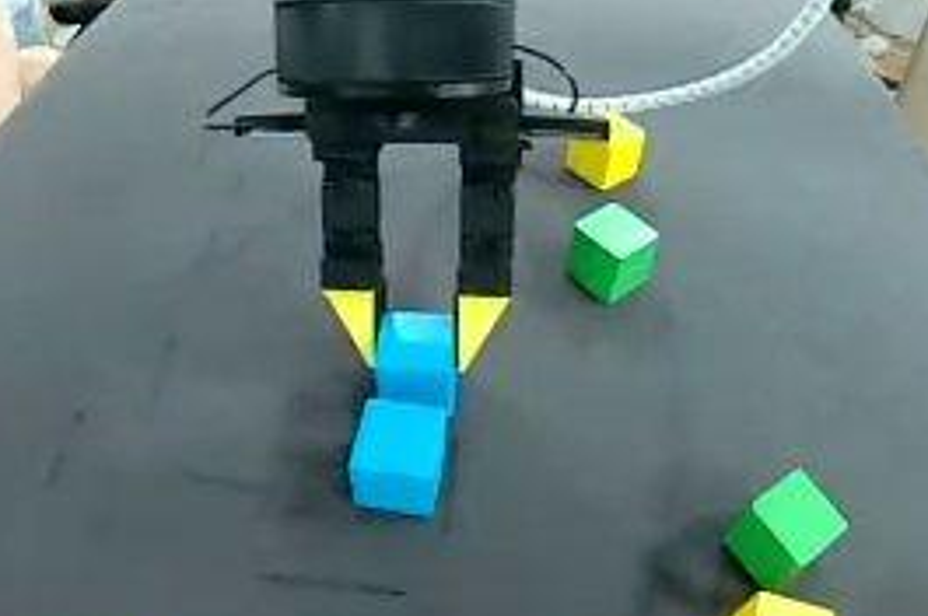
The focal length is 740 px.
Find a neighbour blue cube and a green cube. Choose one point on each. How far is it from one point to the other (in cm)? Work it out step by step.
Neighbour blue cube: at (418, 369), depth ≈ 28.1 cm
Green cube: at (611, 246), depth ≈ 32.2 cm
Difference across the image ≈ 10.3 cm
Depth difference = 32.2 - 28.1 = 4.1 cm
Distance = sqrt(difference across the image^2 + depth difference^2) = sqrt(10.3^2 + 4.1^2) = 11.1 cm
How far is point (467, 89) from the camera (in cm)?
18.1
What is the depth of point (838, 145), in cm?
44.1
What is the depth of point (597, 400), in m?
0.31
